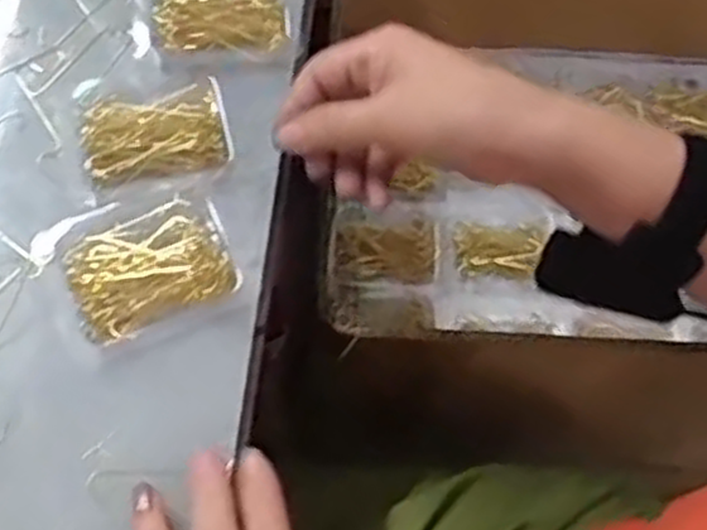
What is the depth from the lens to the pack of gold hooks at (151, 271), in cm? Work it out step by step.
Edges: (73, 299), (223, 239)
True size parallel to the image plane ≈ 7.7 cm
Apparent size = √((223 - 73)² + (299 - 239)²) = 162 px
Focal length ≈ 900 px
Depth = focal length · true size / apparent size = 900 · 7.7 / 162 = 42.8 cm
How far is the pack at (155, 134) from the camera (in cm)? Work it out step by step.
Edges: (81, 146), (224, 122)
True size parallel to the image plane ≈ 7.4 cm
Apparent size = √((224 - 81)² + (146 - 122)²) = 145 px
Depth = focal length · true size / apparent size = 900 · 7.4 / 145 = 45.9 cm
